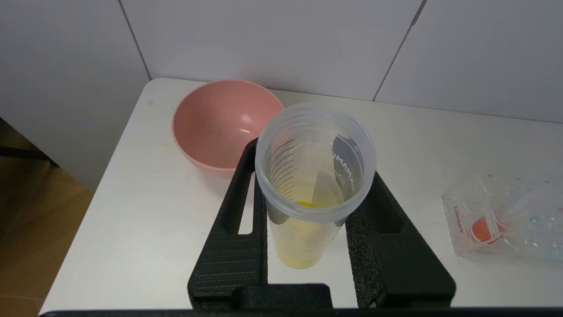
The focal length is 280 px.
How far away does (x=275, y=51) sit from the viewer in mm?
436

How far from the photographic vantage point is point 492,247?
0.367 m

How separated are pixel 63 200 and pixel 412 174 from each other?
1333mm

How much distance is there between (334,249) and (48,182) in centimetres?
135.2

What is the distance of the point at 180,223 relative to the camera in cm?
37.8

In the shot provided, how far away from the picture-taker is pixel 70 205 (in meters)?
1.166

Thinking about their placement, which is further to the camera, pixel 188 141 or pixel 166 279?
pixel 188 141

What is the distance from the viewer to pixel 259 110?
0.426 m

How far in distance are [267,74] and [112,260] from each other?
35.0cm

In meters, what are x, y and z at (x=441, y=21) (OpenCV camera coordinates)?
(0.214, -0.176, 0.369)

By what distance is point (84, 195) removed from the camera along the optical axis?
1192mm

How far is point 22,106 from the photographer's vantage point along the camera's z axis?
62.6 centimetres

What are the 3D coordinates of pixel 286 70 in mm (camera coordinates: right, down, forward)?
(12, -141, 465)

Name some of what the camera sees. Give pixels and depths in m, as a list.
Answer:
- white table [153, 229]: 0.371 m
- pink bowl [221, 121]: 0.438 m

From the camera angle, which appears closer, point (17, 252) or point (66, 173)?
point (17, 252)

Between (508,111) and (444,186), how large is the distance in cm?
20.7

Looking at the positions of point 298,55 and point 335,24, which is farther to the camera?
point 298,55

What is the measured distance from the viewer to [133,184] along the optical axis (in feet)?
1.319
